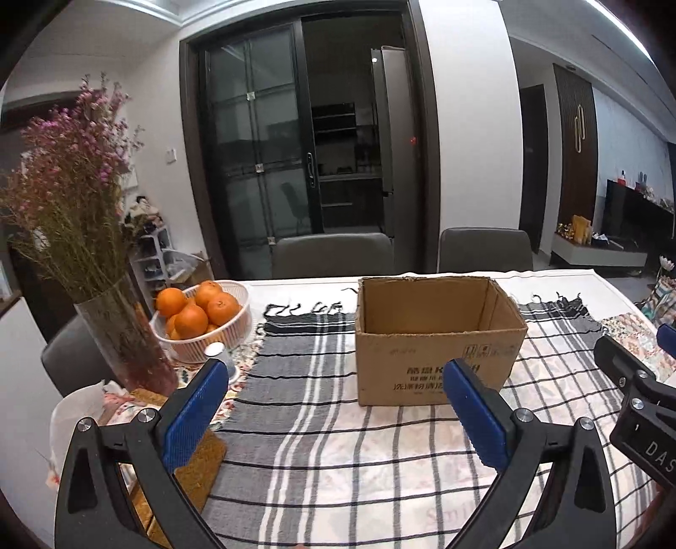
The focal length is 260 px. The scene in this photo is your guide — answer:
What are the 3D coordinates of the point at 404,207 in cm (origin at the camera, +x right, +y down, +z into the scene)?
(46.6, -54.1, 165.3)

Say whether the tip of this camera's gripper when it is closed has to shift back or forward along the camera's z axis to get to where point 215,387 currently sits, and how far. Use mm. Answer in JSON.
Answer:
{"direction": "back", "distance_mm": 32}

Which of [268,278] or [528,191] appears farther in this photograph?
[528,191]

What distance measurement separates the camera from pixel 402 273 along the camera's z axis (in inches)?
74.87

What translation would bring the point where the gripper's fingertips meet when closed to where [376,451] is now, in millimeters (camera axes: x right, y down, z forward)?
(57, 190, 172)

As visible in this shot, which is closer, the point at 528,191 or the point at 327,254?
the point at 327,254

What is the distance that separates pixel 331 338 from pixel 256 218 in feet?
4.503

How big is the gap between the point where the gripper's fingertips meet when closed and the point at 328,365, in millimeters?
346

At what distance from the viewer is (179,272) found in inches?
60.97

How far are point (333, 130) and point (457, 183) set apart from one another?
237.2 cm

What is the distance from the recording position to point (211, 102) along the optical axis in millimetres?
1253

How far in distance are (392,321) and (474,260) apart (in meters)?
0.482

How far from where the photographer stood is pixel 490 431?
6.4 centimetres

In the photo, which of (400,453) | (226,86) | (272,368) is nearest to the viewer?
(400,453)

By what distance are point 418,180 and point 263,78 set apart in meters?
1.211

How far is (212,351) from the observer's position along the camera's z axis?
411 mm

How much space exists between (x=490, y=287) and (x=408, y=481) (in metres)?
0.326

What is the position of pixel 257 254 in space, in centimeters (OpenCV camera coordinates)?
(-55.9, -23.9, 179.7)

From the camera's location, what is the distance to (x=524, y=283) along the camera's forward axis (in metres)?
0.630

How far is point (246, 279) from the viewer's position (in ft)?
6.251

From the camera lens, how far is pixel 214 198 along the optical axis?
1597 millimetres

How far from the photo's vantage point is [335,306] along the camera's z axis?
0.631m

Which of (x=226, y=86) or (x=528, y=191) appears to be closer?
(x=226, y=86)

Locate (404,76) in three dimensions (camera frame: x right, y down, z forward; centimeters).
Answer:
(44.7, -134.7, 121.0)

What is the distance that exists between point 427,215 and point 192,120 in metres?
1.641

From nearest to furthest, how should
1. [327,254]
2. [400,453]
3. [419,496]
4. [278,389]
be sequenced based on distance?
[419,496]
[400,453]
[278,389]
[327,254]

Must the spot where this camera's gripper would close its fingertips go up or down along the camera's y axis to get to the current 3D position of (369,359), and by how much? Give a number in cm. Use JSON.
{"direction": "down", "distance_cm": 5.6}
